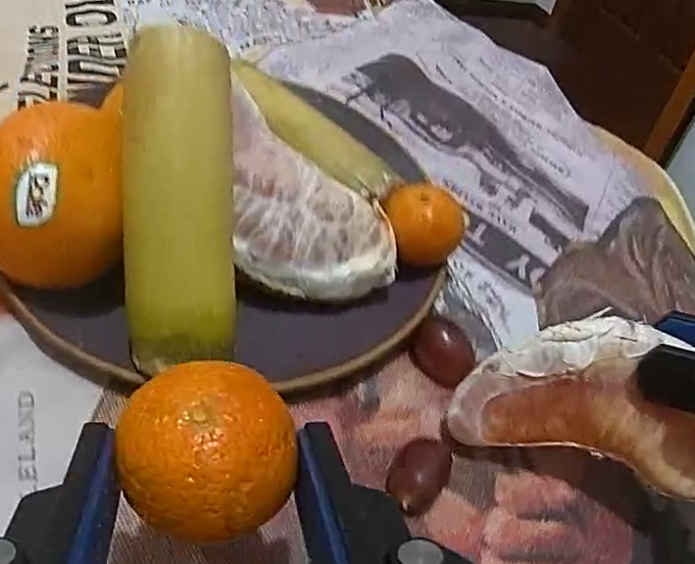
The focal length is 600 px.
[request] Please report the distance between the lens and the plate at [288, 344]. Give it in cm. Format: JSON
[reply] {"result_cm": 21.2}
[request] Please give distance of the stickered orange at [45, 192] from the small mandarin at [422, 221]. Give it in cm. Format: JSON
[reply] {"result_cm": 13.7}
[request] Find out if the stickered orange at [45, 192] is farther than 41 centimetres from the camera
Format: JSON
[reply] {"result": false}
[request] I want to know how far the long yellow-green fruit at [177, 207] is from the camera. Give it in cm. Format: JSON
[reply] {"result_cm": 17.3}
[request] Is the small mandarin at [422, 221] at a shallower depth than point [154, 114]? Format: JSON
[reply] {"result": false}
[request] Point [243, 339] and point [628, 70]: which of them is farther from the lens? Format: JSON
[reply] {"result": "point [628, 70]"}
[request] Of the two, point [445, 14] and point [520, 4], which one is farther back? Format: JSON
[reply] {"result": "point [520, 4]"}
